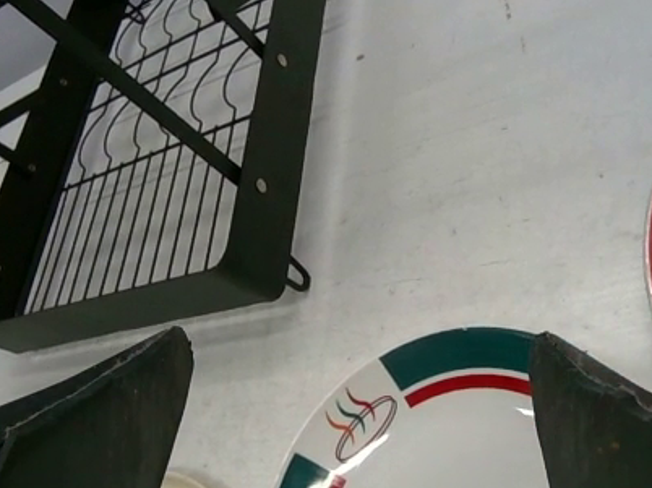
Pixel (398, 312) is how far from the camera? Report lengths in cm.
Answer: 34.7 cm
Roughly how far is pixel (518, 485) from pixel (644, 446) in the actual scene? Report lengths in cm.
Answer: 20.2 cm
Depth reading at pixel (54, 104)? Report lengths in cm.
Answer: 60.7 cm
Estimate depth: pixel (618, 211). Report lengths in cm.
Answer: 29.8 cm
Work out how far pixel (86, 185) is from the camera's viewpoint. Report lengths in cm.
Answer: 60.0 cm
I wonder if pixel (75, 247) is further away from the camera than pixel (644, 446). Reply YES or NO.
Answer: YES
How far is pixel (54, 104) located from pixel (398, 312)? Report lengths in cm.
Answer: 42.0 cm
How far apart, point to point, are pixel (75, 247) and pixel (618, 211)? Report lengths in cm.
Answer: 44.4 cm
